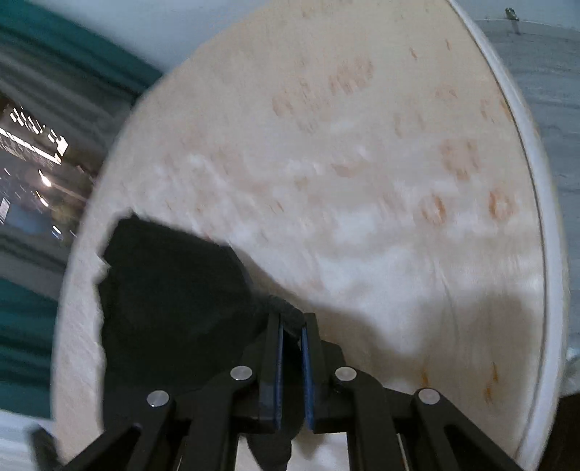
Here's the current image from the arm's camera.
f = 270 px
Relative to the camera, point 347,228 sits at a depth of 0.220 meters.
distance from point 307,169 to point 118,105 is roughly 1.385 meters
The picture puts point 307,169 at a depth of 0.267 meters.
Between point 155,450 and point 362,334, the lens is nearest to point 155,450.
